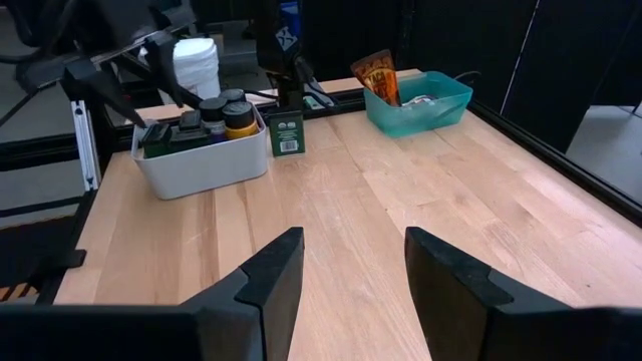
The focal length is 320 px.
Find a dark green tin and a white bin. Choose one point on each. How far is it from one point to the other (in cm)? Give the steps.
Dark green tin: at (288, 132), depth ≈ 55.4 cm
White bin: at (202, 165), depth ≈ 48.4 cm
Offset across the image ≈ 13.6 cm
Depth offset = 55.4 - 48.4 = 7.0 cm
Total distance = √(offset across the image² + depth offset²) = √(13.6² + 7.0²) = 15.3 cm
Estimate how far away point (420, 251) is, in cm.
8.8
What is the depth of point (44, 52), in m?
0.292
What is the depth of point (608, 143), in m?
2.100
